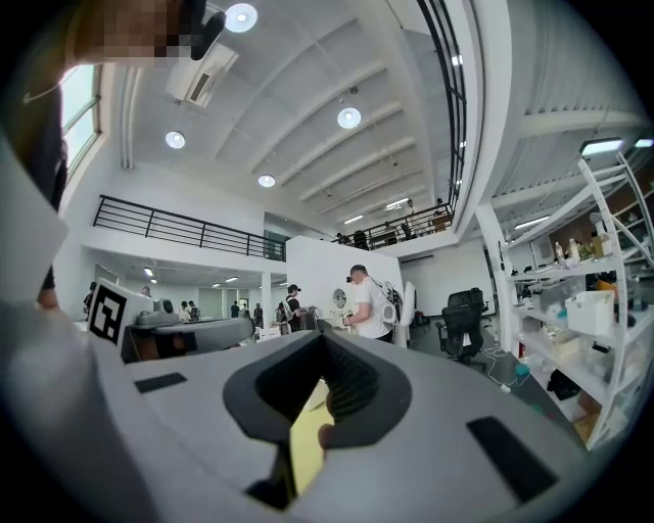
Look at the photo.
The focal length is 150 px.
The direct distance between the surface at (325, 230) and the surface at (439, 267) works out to 233 inches.
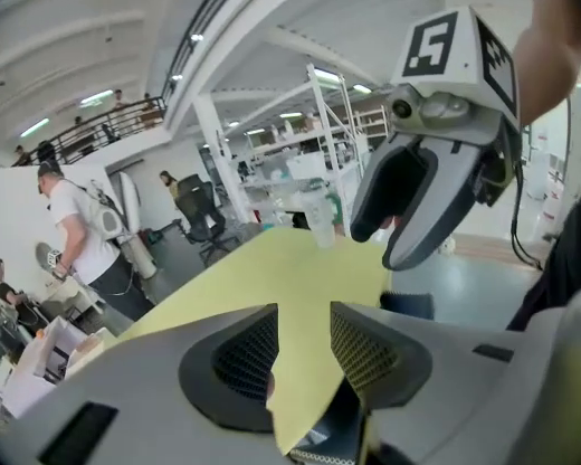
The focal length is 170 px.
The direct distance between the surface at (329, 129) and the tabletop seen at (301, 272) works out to 50 inches.
